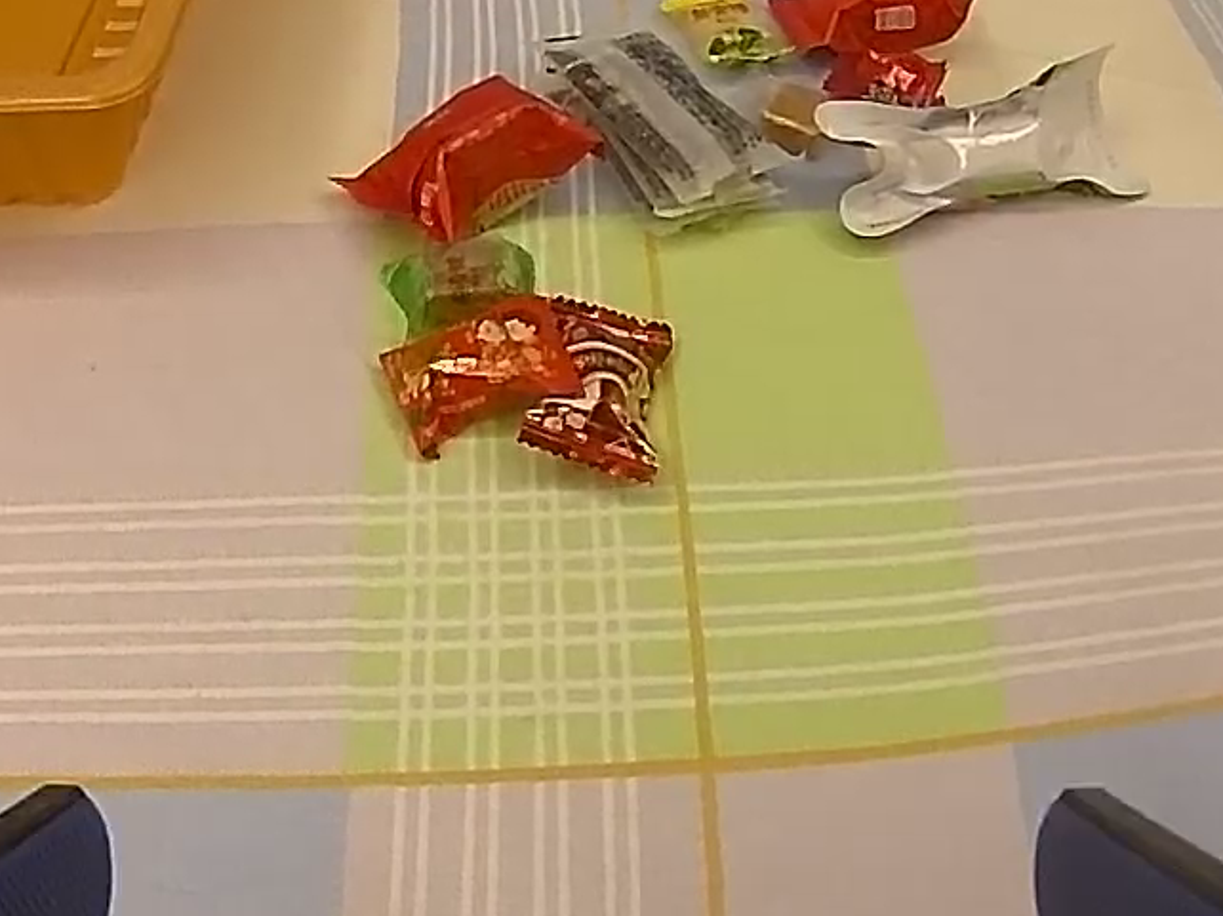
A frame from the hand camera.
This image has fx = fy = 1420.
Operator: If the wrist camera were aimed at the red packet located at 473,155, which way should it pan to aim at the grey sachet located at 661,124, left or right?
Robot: Right.
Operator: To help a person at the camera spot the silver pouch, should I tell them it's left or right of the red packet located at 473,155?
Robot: Right.
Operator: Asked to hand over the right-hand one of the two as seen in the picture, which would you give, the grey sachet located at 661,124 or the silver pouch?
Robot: The silver pouch.
